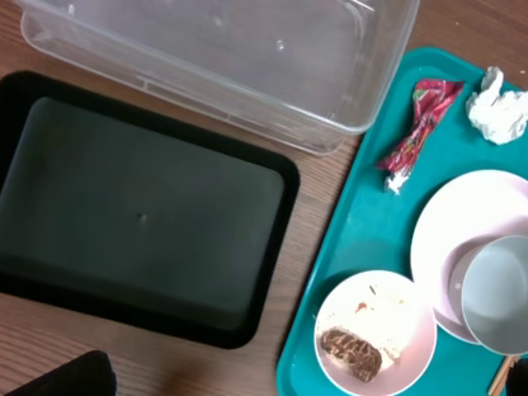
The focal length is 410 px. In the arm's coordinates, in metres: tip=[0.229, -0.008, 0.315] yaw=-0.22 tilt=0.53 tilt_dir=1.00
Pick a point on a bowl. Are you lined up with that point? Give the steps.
Bowl: at (396, 325)
Going straight down, the gripper lands at: (245, 275)
Error right in the picture ~ 0.152 m
Error up in the picture ~ -0.050 m
Picture right, in the arm's axes = (cos(yaw), sin(yaw)) = (cos(-0.22), sin(-0.22)) = (0.976, -0.218)
Picture up, in the arm's axes = (-sin(yaw), cos(yaw)) = (0.218, 0.976)
Move = error right * picture right + error up * picture up = 0.152 * (0.976, -0.218) + (-0.050) * (0.218, 0.976) = (0.137, -0.082) m
Goal = tip + move = (0.229, -0.008) + (0.137, -0.082) = (0.366, -0.090) m
Distance to move = sqrt(0.137**2 + (-0.082)**2) = 0.160 m
Lined up (within 0.02 m)? 0.160 >= 0.02, so no
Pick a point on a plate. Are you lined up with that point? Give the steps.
Plate: at (490, 204)
Going straight down, the gripper lands at: (245, 275)
Error right in the picture ~ 0.264 m
Error up in the picture ~ 0.078 m
Picture right, in the arm's axes = (cos(yaw), sin(yaw)) = (cos(-0.22), sin(-0.22)) = (0.976, -0.218)
Picture up, in the arm's axes = (-sin(yaw), cos(yaw)) = (0.218, 0.976)
Move = error right * picture right + error up * picture up = 0.264 * (0.976, -0.218) + 0.078 * (0.218, 0.976) = (0.275, 0.019) m
Goal = tip + move = (0.229, -0.008) + (0.275, 0.019) = (0.504, 0.011) m
Distance to move = sqrt(0.275**2 + 0.019**2) = 0.276 m
Lined up (within 0.02 m)? 0.276 >= 0.02, so no
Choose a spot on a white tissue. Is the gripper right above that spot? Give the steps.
White tissue: at (498, 112)
Going straight down, the gripper lands at: (245, 275)
Error right in the picture ~ 0.257 m
Error up in the picture ~ 0.172 m
Picture right, in the arm's axes = (cos(yaw), sin(yaw)) = (cos(-0.22), sin(-0.22)) = (0.976, -0.218)
Picture up, in the arm's axes = (-sin(yaw), cos(yaw)) = (0.218, 0.976)
Move = error right * picture right + error up * picture up = 0.257 * (0.976, -0.218) + 0.172 * (0.218, 0.976) = (0.288, 0.112) m
Goal = tip + move = (0.229, -0.008) + (0.288, 0.112) = (0.517, 0.104) m
Distance to move = sqrt(0.288**2 + 0.112**2) = 0.309 m
Lined up (within 0.02 m)? 0.309 >= 0.02, so no
